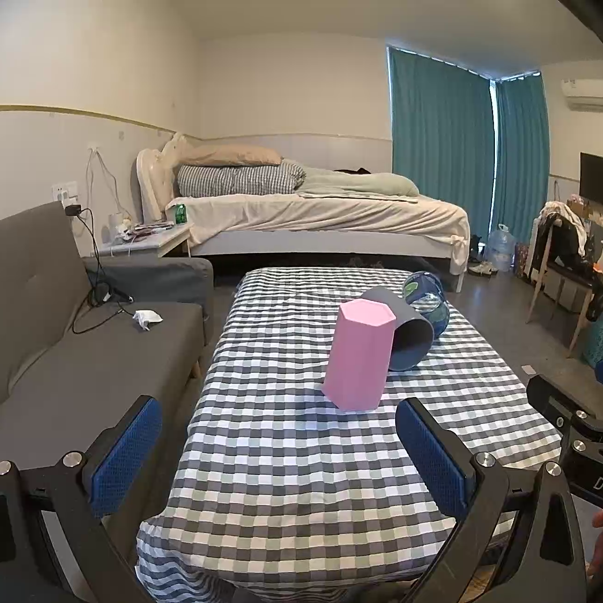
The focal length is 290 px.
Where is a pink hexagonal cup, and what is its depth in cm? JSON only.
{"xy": [354, 384], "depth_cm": 25.0}
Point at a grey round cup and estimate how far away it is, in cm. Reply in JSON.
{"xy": [413, 336], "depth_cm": 32.2}
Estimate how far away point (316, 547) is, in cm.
14.5
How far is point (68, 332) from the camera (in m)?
0.79
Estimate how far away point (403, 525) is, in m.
0.15
